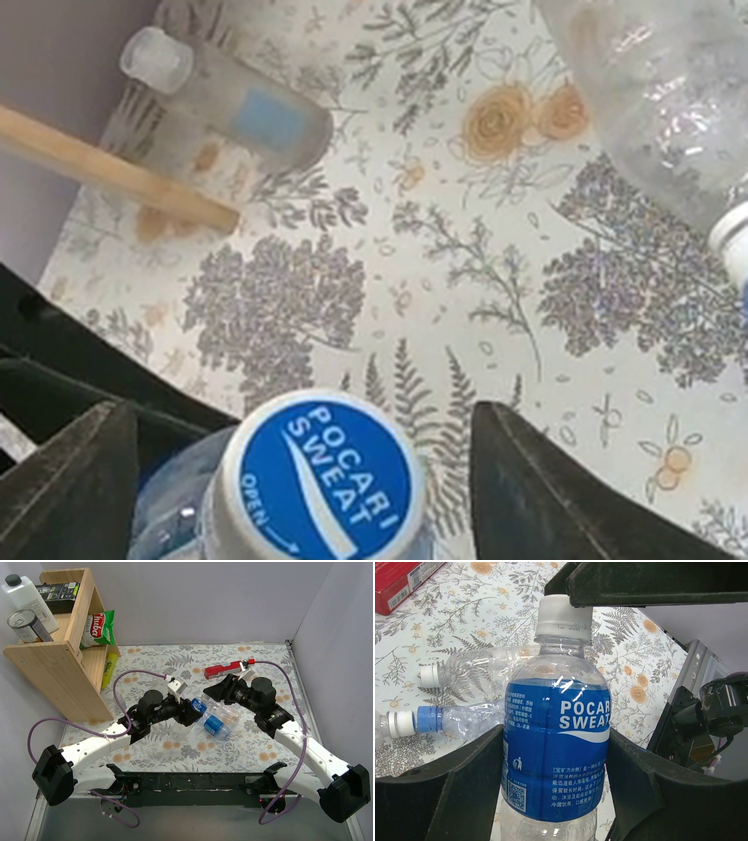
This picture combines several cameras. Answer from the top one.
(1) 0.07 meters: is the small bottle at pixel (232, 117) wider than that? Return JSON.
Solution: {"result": false}
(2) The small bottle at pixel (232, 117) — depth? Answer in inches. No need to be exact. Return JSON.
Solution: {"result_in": 22}
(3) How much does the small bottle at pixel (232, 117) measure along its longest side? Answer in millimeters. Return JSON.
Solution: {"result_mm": 121}
